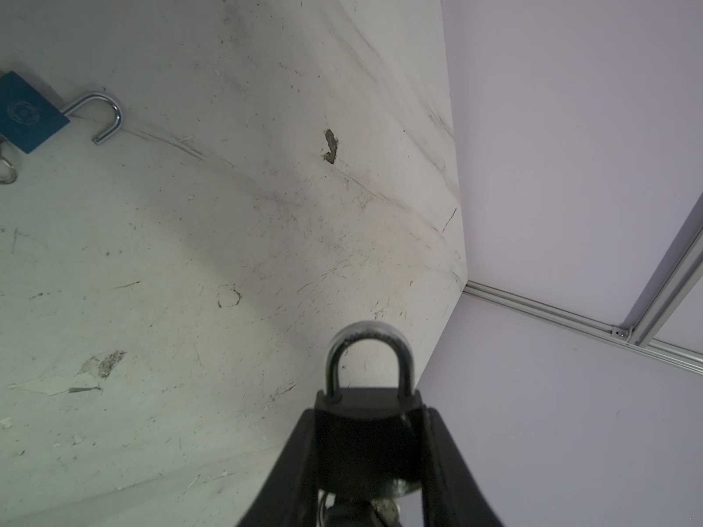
- Is the black padlock at (366, 428) at less than 1.9 inches from the camera? Return JSON.
- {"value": false}
- What's the camera depth reading for the point at (321, 18)? Give it in inches. Return JSON.
- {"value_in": 10.4}
- Is it the point at (121, 462) or the point at (340, 353) that's farther from the camera? Return JSON.
- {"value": "point at (121, 462)"}
- What distance is there between the point at (321, 18) and the black padlock at (366, 428)? Give it in inches. Return JSON.
- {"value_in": 12.1}
- How far does the camera sit from the point at (237, 187)? Give it in inches. Return JSON.
- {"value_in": 9.7}
- Camera-to-point at (189, 28) range? Give it in inches. Return JSON.
- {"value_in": 7.7}
- I'd like to know which is nearer the camera: the point at (153, 255) or the point at (439, 172). Return JSON.
- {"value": "point at (153, 255)"}
- Distance between the point at (121, 462) and the point at (439, 172) please
Give it in inches. Return JSON.
- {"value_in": 20.4}
